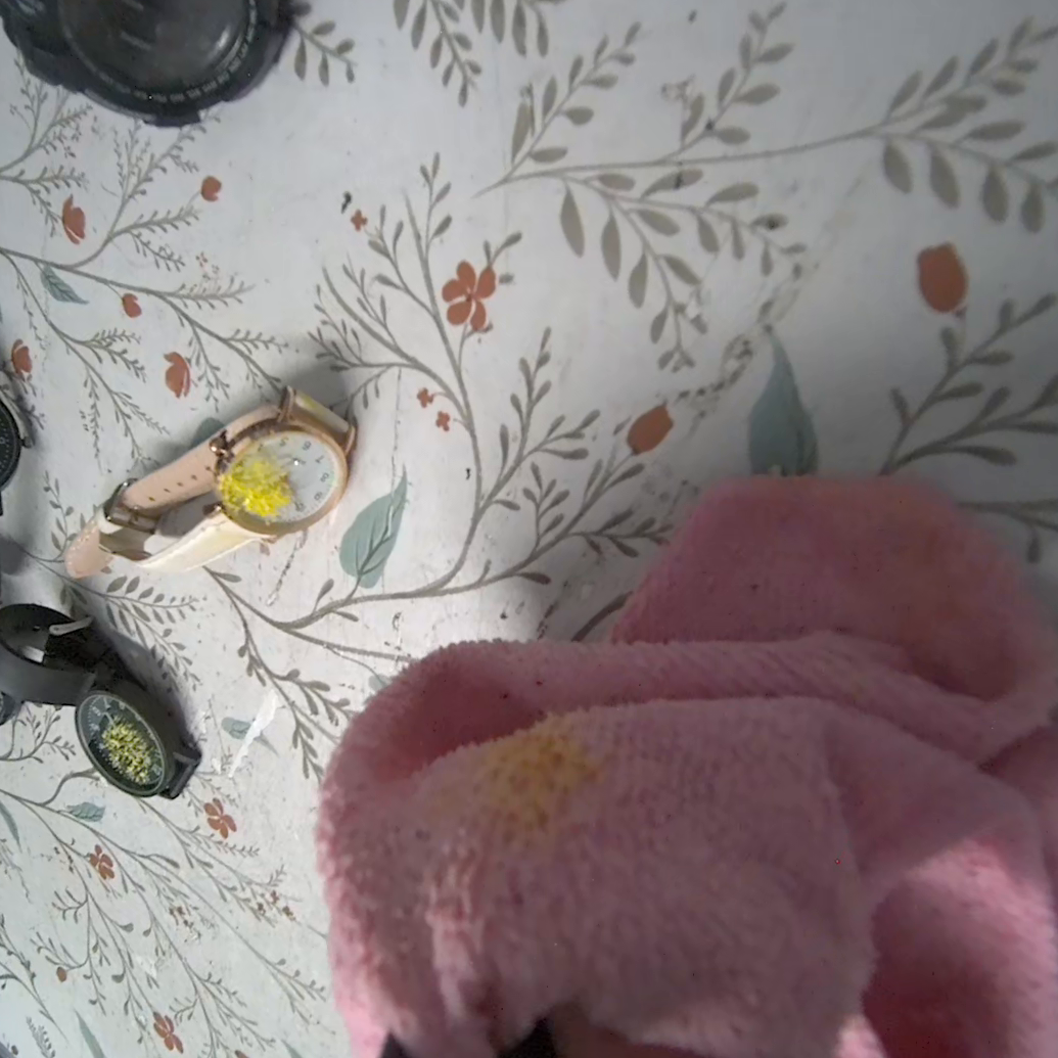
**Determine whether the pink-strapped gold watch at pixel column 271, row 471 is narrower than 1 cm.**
Nope.

